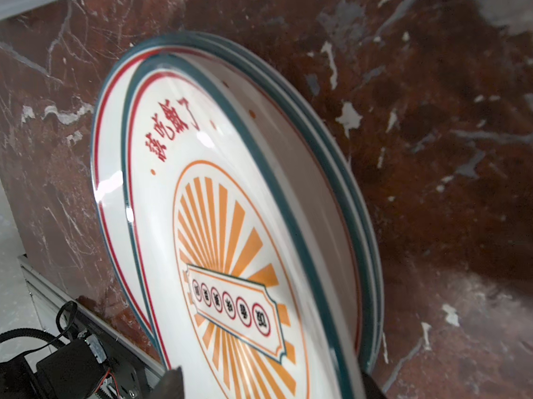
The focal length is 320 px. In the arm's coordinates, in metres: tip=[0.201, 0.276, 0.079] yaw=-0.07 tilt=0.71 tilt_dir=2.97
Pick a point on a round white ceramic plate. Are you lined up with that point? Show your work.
Round white ceramic plate: pixel (236, 281)
Where the gripper would land, going straight down: (292, 345)
Error right in the picture ≈ -0.036 m
Error up in the picture ≈ 0.002 m
Picture right, in the arm's axes = (cos(yaw), sin(yaw)) = (cos(-0.07), sin(-0.07)) = (0.998, -0.070)
Picture up, in the arm's axes = (-sin(yaw), cos(yaw)) = (0.070, 0.998)
Move = error right × picture right + error up × picture up = -0.036 × (0.998, -0.070) + 0.002 × (0.070, 0.998) = (-0.036, 0.005) m
New position = tip + move = (0.201, 0.276) + (-0.036, 0.005) = (0.165, 0.281) m
Distance to move = √((-0.036)² + 0.005²) = 0.036 m
Lined up (within 0.02 m)? 0.036 ≥ 0.02, so no
